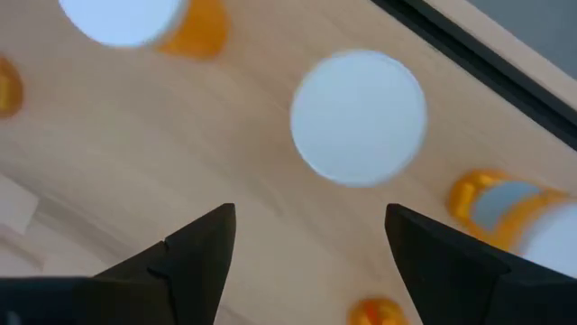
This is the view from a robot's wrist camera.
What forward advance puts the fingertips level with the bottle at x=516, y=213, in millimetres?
approx. 9 millimetres
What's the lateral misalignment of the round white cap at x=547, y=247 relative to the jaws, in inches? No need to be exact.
3 inches to the right
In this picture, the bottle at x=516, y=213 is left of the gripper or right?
right
